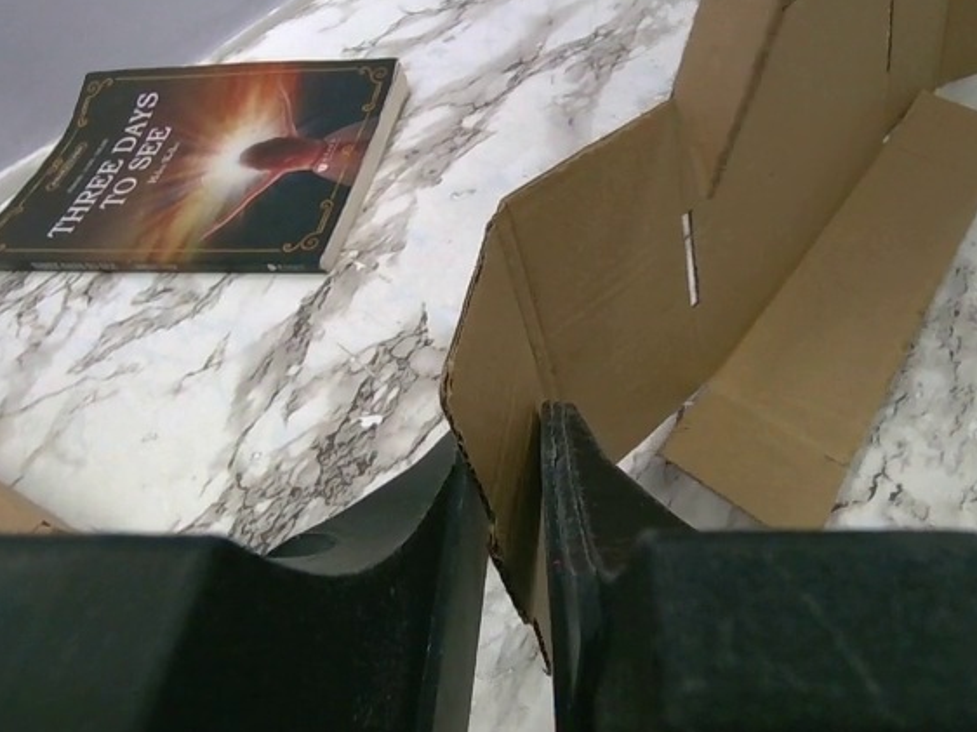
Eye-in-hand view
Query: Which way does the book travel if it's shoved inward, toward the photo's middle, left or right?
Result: right
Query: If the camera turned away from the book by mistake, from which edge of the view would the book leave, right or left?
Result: left
